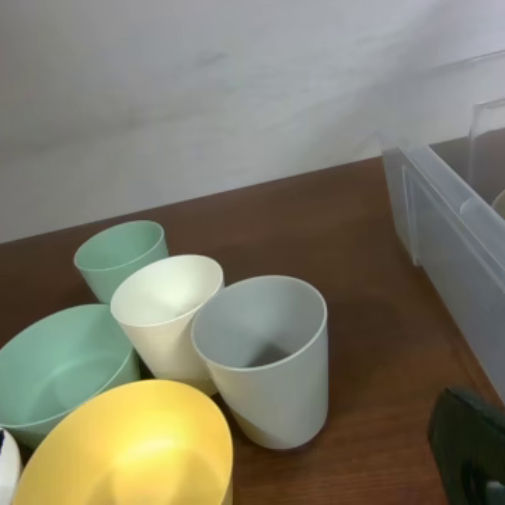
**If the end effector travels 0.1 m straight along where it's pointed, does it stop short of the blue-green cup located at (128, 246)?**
Yes.

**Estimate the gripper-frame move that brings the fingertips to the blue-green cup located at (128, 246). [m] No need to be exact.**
Left: 0.08 m, then down: 0.10 m, then forward: 0.30 m.

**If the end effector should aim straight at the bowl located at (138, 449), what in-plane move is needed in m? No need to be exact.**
Left: 0.05 m, then down: 0.17 m.

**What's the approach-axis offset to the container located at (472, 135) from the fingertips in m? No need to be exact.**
0.35 m.

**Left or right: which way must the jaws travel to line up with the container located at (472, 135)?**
Right.

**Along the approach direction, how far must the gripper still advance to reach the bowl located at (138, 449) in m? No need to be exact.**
0.14 m.

